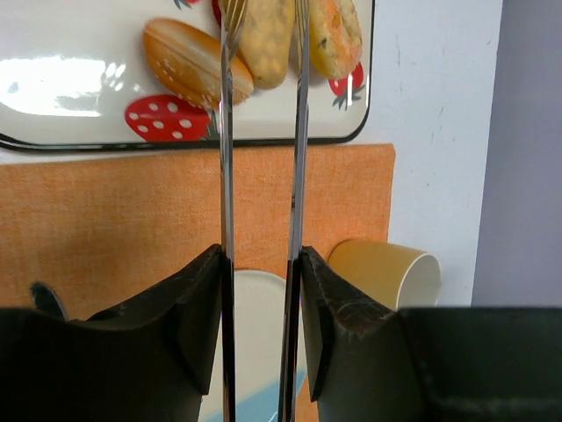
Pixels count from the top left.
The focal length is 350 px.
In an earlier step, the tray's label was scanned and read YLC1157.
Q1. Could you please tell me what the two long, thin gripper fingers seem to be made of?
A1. They seem to be made of shiny metal.

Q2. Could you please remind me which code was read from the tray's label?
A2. YLC1157

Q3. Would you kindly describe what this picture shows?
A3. A gripper with two long, thin fingers reaches over an orange-brown mat towards some rounded food-like items on a tray, with a yellow cup and a pale round dish nearby.

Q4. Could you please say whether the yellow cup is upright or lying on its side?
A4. Lying on its side

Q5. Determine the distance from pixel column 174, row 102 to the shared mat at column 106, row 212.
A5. 0.097m.

